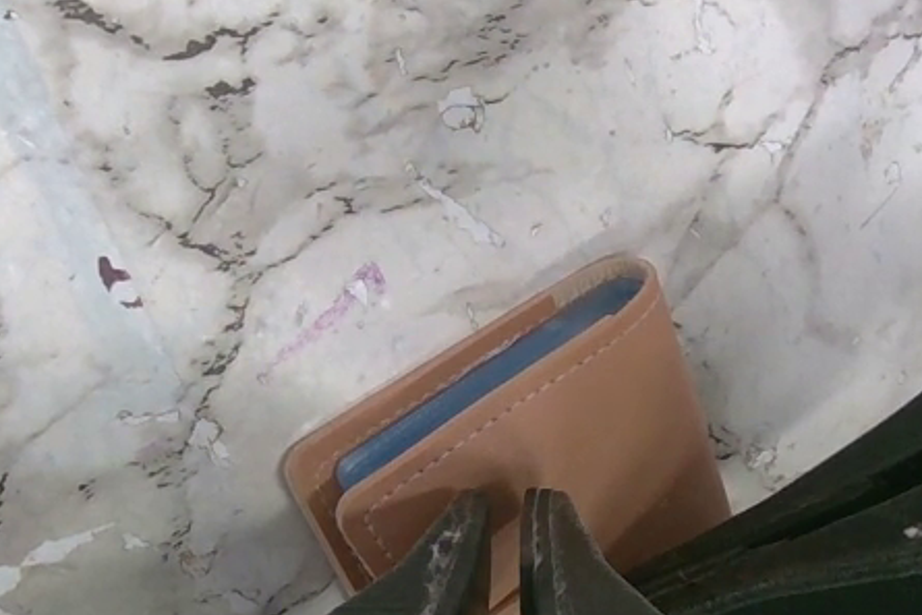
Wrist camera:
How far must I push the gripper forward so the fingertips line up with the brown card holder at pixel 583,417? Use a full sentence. Projected onto the approach axis, the distance from the fingertips to the brown card holder at pixel 583,417 comes to 18 mm.
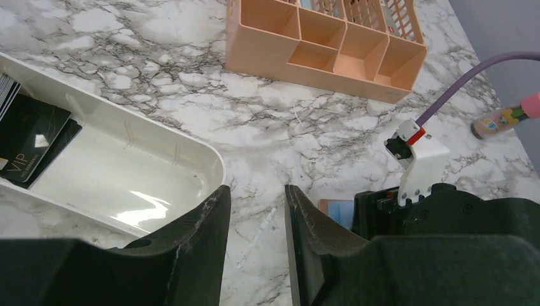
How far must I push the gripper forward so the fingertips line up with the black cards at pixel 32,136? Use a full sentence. Projected onto the approach axis, the distance from the fingertips to the black cards at pixel 32,136 comes to 117 mm.
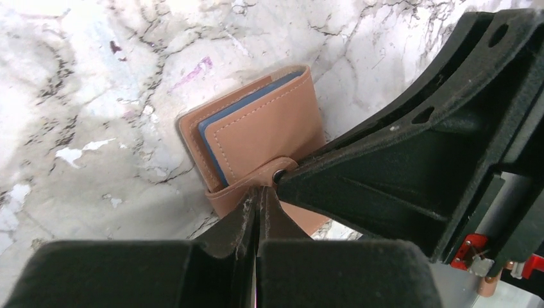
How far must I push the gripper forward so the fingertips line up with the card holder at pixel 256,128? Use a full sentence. Projected onto the approach axis, the distance from the fingertips to the card holder at pixel 256,128 comes to 21 mm.
